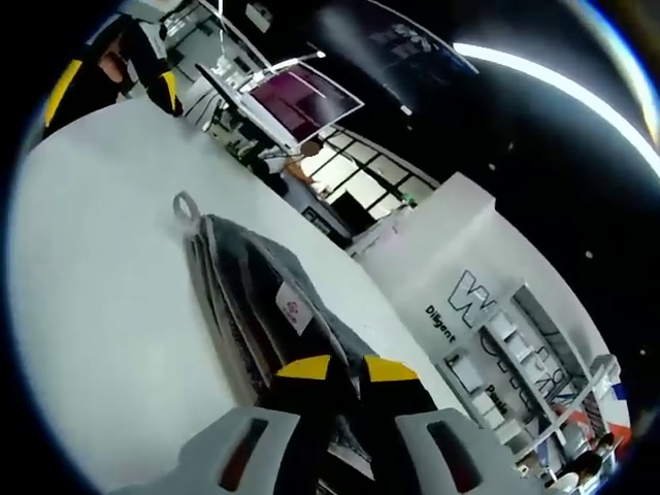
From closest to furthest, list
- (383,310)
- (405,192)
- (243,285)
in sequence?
1. (243,285)
2. (383,310)
3. (405,192)

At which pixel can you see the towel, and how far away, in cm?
(241, 284), 15.7 cm

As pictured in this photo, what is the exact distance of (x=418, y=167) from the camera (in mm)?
3792

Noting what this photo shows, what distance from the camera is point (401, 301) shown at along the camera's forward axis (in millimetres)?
2693

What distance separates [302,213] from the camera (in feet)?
7.386

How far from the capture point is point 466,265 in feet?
8.061

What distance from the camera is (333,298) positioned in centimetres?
41.7

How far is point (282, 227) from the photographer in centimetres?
46.4

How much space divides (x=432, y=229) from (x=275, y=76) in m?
2.500

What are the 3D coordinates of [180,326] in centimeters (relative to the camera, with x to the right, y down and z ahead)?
(-10.6, 4.5, 10.8)

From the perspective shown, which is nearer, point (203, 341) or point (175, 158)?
point (203, 341)

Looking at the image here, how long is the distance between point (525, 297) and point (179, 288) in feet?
8.427

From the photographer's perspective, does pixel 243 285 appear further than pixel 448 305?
No

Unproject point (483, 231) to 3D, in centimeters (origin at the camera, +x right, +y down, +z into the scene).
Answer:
(188.2, -35.5, 248.7)

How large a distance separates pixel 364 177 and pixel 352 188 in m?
0.348

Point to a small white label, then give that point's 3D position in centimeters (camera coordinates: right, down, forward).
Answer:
[291, 308], at (-3.3, 3.3, 13.6)

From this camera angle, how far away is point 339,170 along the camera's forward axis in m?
4.780

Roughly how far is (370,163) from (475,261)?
10.251ft

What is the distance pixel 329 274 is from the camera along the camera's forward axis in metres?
0.519
